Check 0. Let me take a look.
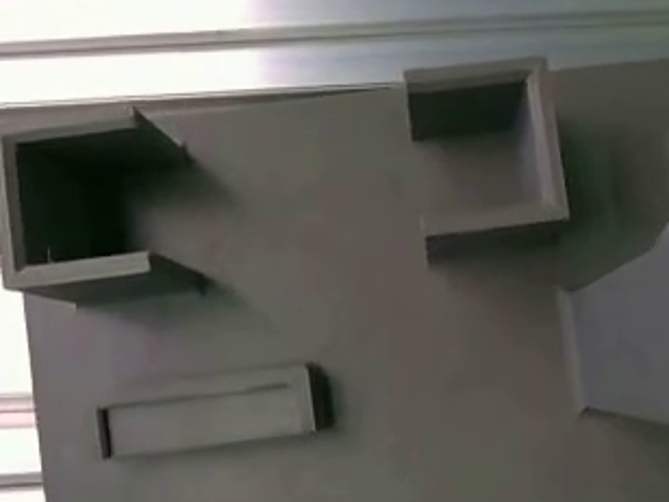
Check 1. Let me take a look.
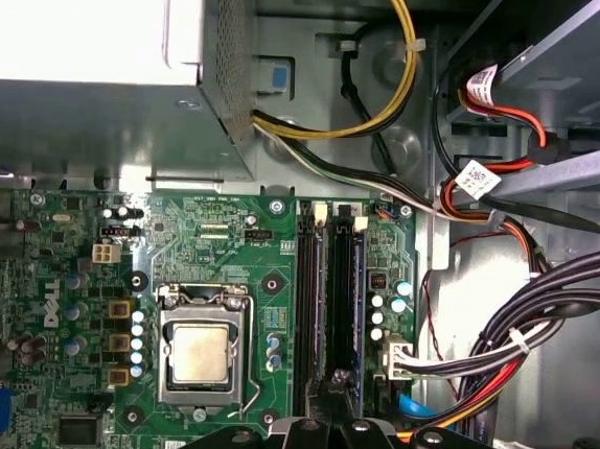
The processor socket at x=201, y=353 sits 22.2 centimeters from the camera.
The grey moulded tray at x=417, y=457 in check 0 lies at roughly 22.0 centimeters from the camera.
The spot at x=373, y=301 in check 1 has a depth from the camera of 22.0 centimeters.
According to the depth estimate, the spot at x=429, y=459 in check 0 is 22.0 centimeters from the camera.
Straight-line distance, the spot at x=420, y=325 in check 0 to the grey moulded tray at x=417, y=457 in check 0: 3.5 centimeters.
